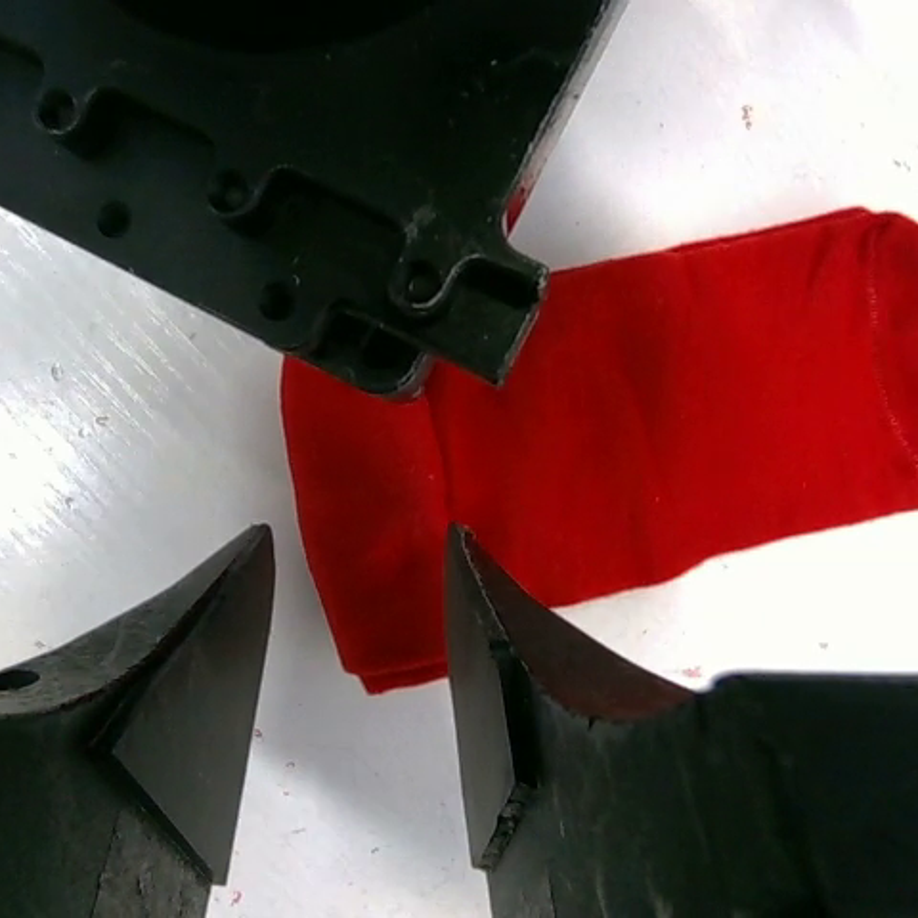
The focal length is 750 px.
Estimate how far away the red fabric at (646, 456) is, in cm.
19.3
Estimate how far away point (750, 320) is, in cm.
18.9
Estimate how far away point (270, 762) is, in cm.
18.3
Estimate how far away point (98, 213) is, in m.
0.076
